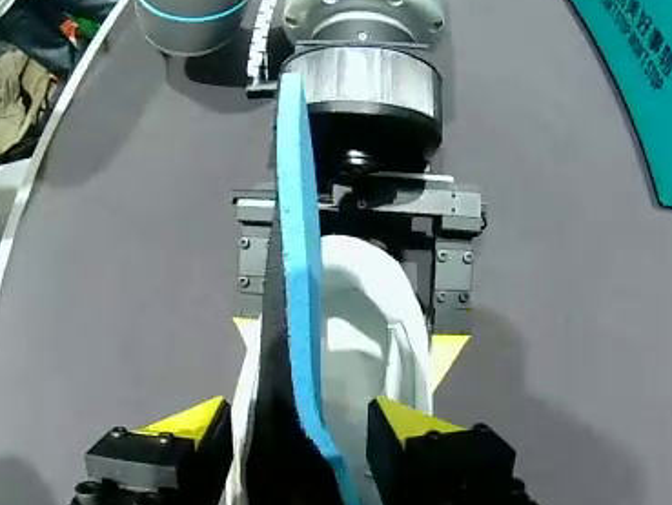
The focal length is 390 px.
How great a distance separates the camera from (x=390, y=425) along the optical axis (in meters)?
0.097

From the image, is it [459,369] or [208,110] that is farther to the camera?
[208,110]

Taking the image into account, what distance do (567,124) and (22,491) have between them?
1.910ft

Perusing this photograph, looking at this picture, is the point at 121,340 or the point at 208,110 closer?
the point at 121,340

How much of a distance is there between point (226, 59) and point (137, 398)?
0.320m

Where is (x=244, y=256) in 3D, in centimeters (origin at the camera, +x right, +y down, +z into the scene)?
(-4.8, 0.2, 20.1)

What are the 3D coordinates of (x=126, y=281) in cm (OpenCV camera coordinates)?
(-16.3, 2.2, 27.0)

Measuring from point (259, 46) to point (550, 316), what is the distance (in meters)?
0.247

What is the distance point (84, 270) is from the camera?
11.01 inches

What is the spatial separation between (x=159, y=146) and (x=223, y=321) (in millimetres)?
177

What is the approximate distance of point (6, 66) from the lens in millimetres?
1122

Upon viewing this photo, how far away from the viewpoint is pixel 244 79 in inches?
12.89

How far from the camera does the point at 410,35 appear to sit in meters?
0.180

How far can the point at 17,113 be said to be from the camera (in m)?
1.177

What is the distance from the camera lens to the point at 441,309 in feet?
0.622

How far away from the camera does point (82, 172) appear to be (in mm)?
322

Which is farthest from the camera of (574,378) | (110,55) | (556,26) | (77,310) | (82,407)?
(110,55)

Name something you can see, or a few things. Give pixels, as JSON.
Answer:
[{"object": "insole", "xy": [288, 206]}]
